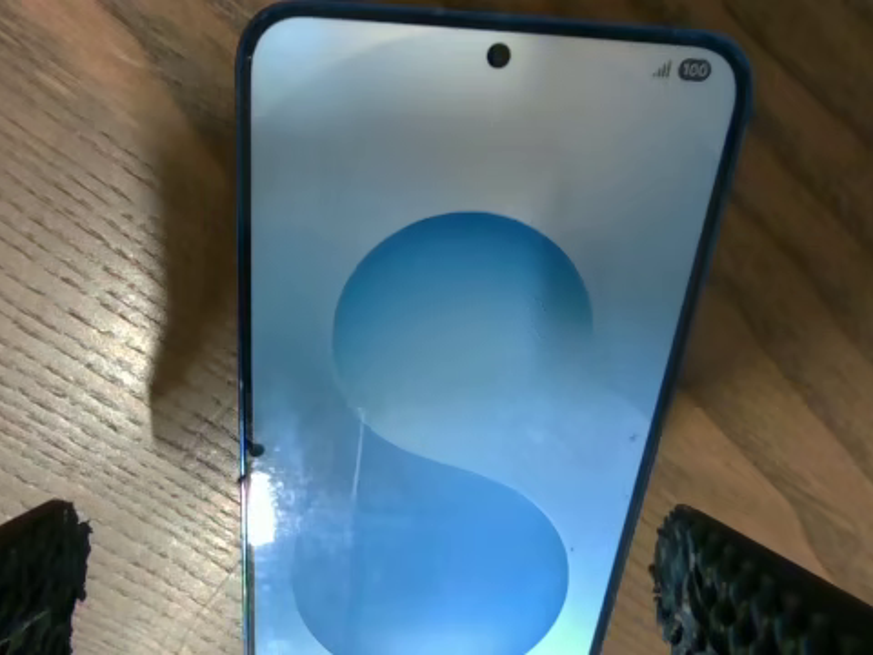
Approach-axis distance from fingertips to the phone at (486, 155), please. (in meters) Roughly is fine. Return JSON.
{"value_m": 0.02}

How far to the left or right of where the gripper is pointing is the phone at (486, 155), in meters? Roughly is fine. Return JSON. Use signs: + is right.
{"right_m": 0.02}

